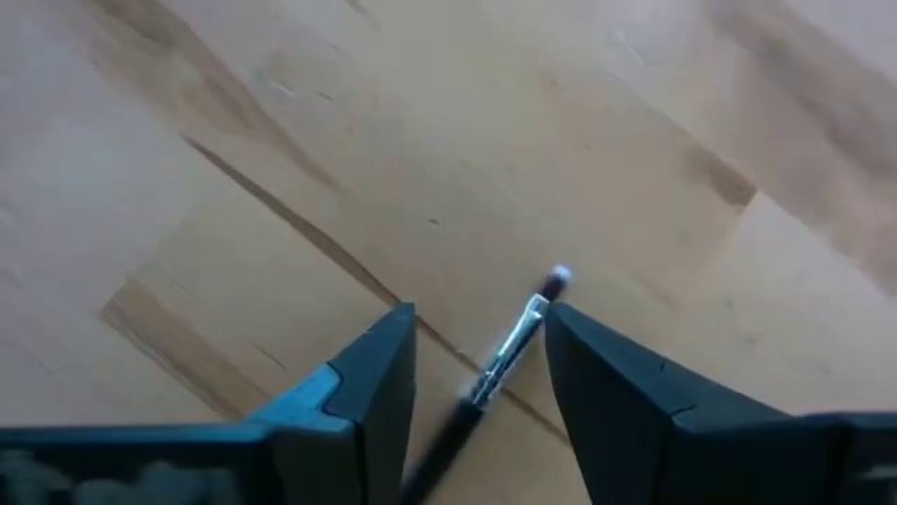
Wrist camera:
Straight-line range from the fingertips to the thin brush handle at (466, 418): 2.3 cm.
